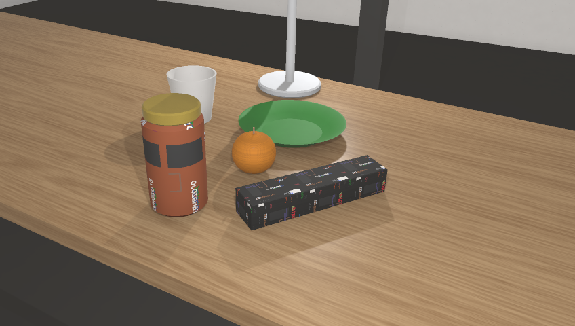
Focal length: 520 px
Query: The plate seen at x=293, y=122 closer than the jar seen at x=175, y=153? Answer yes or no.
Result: No
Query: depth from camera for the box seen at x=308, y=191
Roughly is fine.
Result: Around 26 inches
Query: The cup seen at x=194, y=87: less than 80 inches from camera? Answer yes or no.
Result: Yes
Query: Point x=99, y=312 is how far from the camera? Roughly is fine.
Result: Around 55 inches
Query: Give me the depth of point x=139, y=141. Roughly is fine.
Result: Around 33 inches
